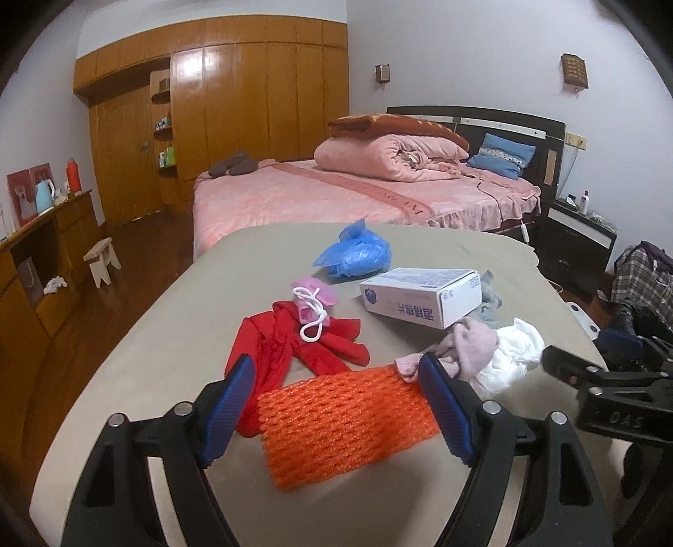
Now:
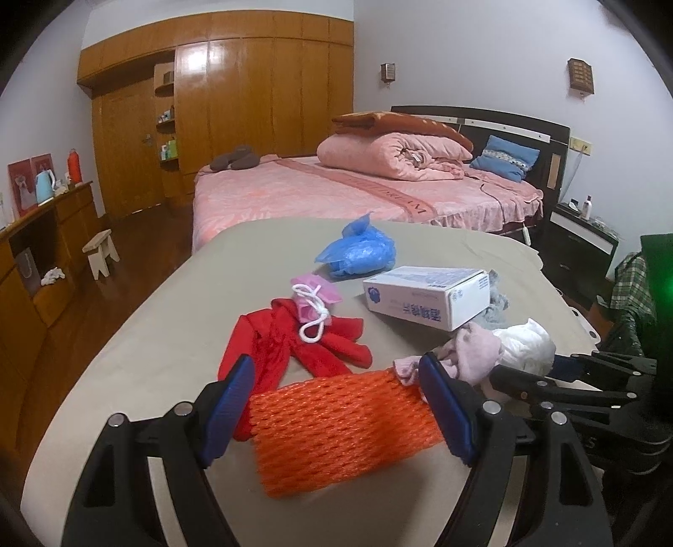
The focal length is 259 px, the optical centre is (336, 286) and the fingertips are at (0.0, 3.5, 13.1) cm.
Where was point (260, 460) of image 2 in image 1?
[270, 454]
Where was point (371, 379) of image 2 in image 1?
[371, 375]
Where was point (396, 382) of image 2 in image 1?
[395, 377]
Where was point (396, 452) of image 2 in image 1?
[397, 443]
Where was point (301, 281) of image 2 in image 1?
[301, 284]
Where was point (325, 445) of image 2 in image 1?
[330, 438]
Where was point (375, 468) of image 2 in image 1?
[377, 459]
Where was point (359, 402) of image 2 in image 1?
[361, 397]
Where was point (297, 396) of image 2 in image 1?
[302, 393]
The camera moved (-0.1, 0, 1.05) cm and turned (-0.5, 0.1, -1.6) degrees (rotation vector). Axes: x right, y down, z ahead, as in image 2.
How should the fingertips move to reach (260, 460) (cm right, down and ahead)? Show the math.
Match in image 1: (270, 454)
Lens distortion: too large to triangulate
Depth by eye ≈ 11.5 cm
Right of the camera ≈ -4.2 cm
Down from the camera ≈ 9.6 cm
Offset = (right, down, depth) − fingertips = (-4.2, 9.6, 11.5) − (0.0, 3.5, 13.1) = (-4.2, 6.1, -1.6) cm
If I closed now, would that point be between the fingertips? no
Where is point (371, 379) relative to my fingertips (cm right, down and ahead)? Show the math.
Match in image 1: (371, 375)
Lens distortion: small
Without the rotation = (371, 375) rotated by (0.5, -0.1, 1.6) degrees = (368, 373)
Shift in y = 373 − 379 = -6 px, too small to triangulate
Depth by eye ≈ 15.7 cm
Right of the camera ≈ 2.3 cm
Down from the camera ≈ 5.9 cm
Offset = (right, down, depth) − fingertips = (2.3, 5.9, 15.7) − (0.0, 3.5, 13.1) = (2.3, 2.4, 2.6) cm
If I closed now, would that point be between the fingertips? no
